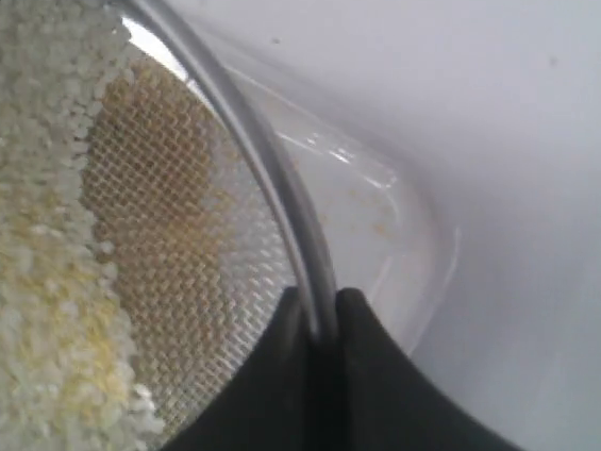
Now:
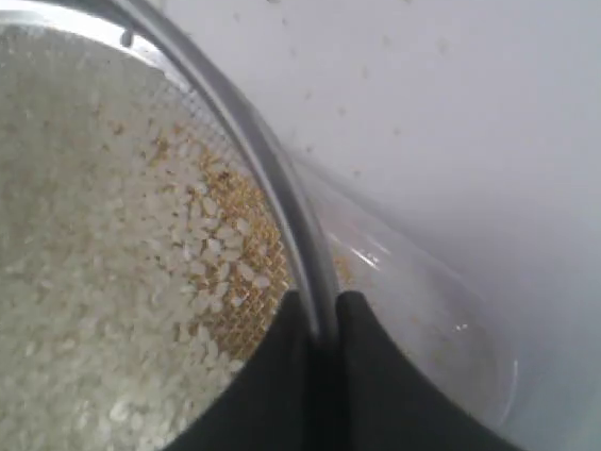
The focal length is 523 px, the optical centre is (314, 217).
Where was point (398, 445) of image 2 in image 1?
on the gripper
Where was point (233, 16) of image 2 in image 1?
out of view
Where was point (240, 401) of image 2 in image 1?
on the gripper
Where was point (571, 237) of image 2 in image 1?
[492, 81]
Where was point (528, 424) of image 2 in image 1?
[472, 277]
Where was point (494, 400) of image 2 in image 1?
[437, 260]
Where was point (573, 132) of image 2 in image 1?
out of view
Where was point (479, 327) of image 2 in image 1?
[413, 189]
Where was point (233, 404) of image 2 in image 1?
on the gripper
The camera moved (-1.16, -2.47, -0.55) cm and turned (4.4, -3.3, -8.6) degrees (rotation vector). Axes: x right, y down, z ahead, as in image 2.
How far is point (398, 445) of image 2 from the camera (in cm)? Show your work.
Same point in image 1: it moves with the camera, so can't triangulate
Estimated depth ≈ 6.8 cm
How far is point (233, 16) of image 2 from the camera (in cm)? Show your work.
Same point in image 1: out of view, so can't triangulate
Estimated depth ≈ 18.0 cm
